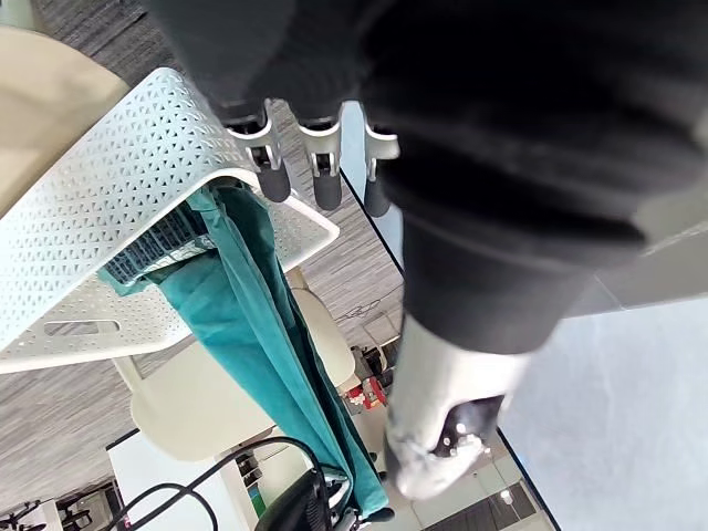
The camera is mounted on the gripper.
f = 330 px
Query: closer to camera: the basket at [112, 199] or pixel [589, 497]? Reply in plain English.
Result: It's the basket at [112, 199].
Query: does pixel [144, 379] sit further than 26 cm away from the lens
Result: Yes.
Query: Give me the depth of pixel [590, 388]. Reply in plain English.
Result: Around 43.2 cm.
Query: Camera-to-pixel [30, 96] range? Reply in plain English.
Result: Pixel [30, 96] sits about 26.1 cm away.
Query: Tell me whether pixel [120, 17] is closer to the camera than pixel [453, 392].
Result: No.
Query: depth of pixel [502, 433]
Reply in plain English.
Result: Approximately 44.8 cm.
